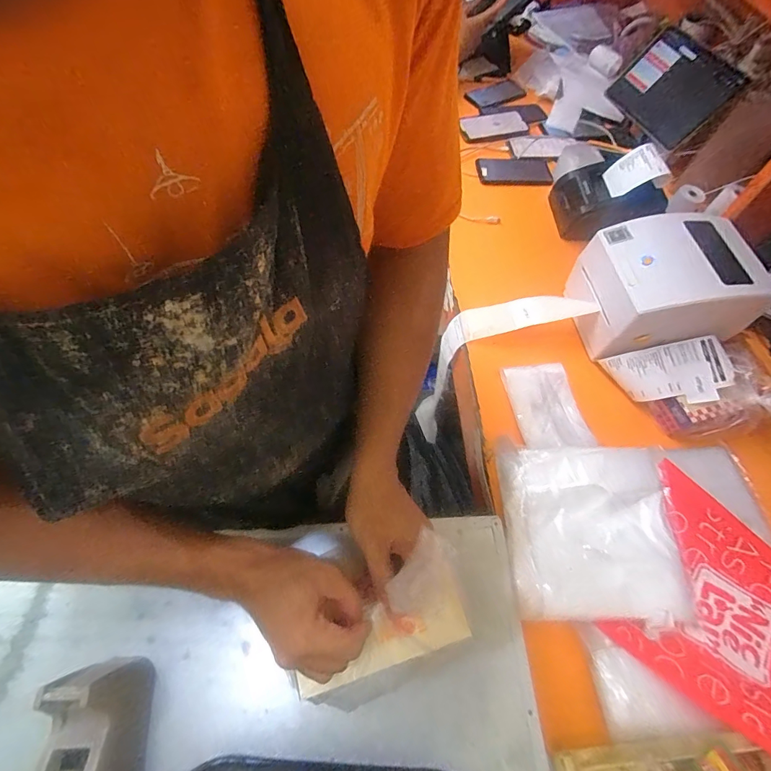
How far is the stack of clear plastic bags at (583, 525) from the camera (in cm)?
52.5
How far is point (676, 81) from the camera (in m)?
0.978
